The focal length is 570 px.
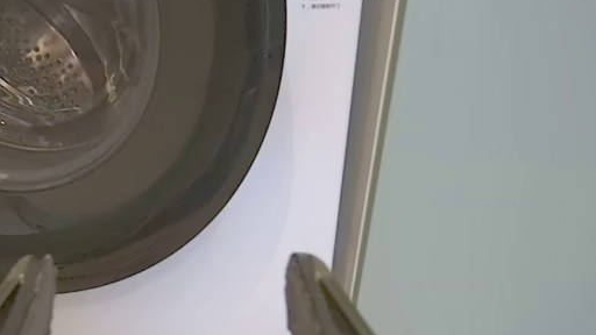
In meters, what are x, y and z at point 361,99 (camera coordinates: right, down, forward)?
(0.052, -0.059, 0.525)

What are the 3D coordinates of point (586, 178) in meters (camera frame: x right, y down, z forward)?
(0.259, 0.011, 0.596)

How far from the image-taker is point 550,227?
0.617 metres

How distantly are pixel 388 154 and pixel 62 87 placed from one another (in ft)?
0.990

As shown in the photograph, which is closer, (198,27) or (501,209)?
(198,27)

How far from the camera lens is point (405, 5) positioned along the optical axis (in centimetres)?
49.5

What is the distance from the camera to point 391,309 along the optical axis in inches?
25.34

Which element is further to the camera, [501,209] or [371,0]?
[501,209]

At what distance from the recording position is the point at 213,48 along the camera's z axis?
1.459 feet

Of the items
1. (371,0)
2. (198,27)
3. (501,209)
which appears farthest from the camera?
(501,209)

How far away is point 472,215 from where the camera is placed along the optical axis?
59.9 centimetres

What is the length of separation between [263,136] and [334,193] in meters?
0.118

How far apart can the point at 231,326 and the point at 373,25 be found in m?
0.335

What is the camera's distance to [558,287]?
65.5 centimetres

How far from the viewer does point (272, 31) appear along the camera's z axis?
43.4cm

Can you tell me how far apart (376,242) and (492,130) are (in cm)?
14.7

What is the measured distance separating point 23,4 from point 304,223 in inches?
12.73

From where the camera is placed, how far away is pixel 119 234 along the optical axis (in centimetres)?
50.4

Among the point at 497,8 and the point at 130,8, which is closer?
the point at 130,8

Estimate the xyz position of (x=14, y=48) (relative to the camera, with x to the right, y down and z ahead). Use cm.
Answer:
(-24.7, -10.6, 46.7)

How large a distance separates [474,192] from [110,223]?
1.120 ft

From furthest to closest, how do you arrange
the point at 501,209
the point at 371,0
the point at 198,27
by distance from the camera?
1. the point at 501,209
2. the point at 371,0
3. the point at 198,27

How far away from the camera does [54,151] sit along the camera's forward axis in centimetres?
50.2
